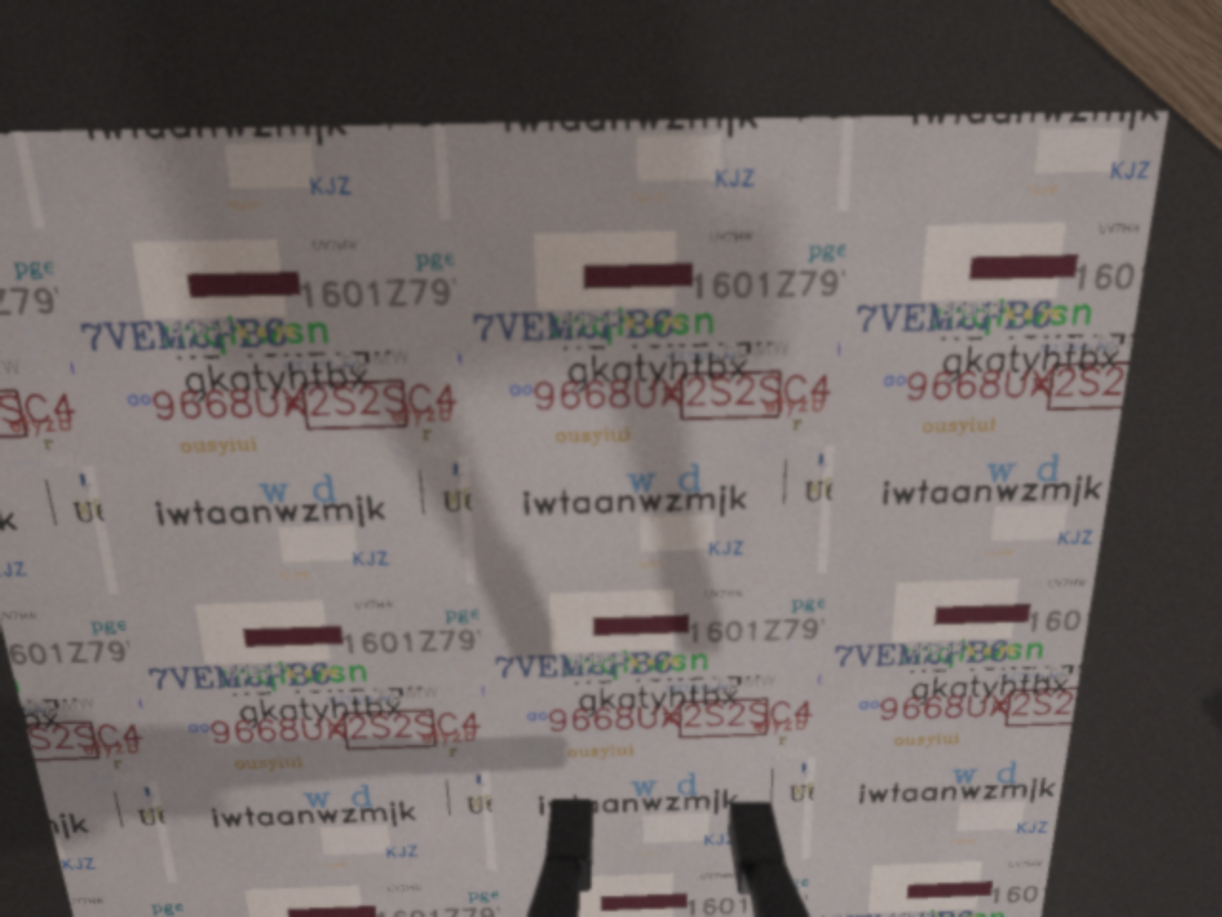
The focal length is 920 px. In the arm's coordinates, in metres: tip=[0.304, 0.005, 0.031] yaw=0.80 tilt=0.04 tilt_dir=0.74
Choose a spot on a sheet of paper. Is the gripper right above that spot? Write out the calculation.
Sheet of paper: at (560, 503)
Going straight down, the gripper lands at: (652, 744)
Error right in the image ≈ -0.018 m
Error up in the image ≈ 0.052 m
Image right, in the arm's axes = (cos(yaw), sin(yaw)) = (cos(0.80), sin(0.80)) = (0.697, 0.717)
Image up, in the arm's axes = (-sin(yaw), cos(yaw)) = (-0.717, 0.697)
Move = error right × image right + error up × image up = -0.018 × (0.697, 0.717) + 0.052 × (-0.717, 0.697) = (-0.050, 0.023) m
New position = tip + move = (0.304, 0.005) + (-0.050, 0.023) = (0.254, 0.028) m
Distance to move = √((-0.050)² + 0.023²) = 0.055 m
Lined up (within 0.02 m)? 0.055 ≥ 0.02, so no
